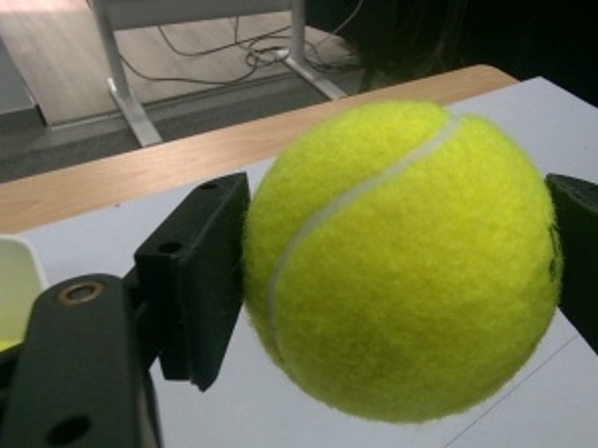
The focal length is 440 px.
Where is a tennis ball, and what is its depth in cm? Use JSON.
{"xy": [404, 262], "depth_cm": 7.5}
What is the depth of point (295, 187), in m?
0.09
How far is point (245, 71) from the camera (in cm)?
193.9
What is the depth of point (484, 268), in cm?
7.7
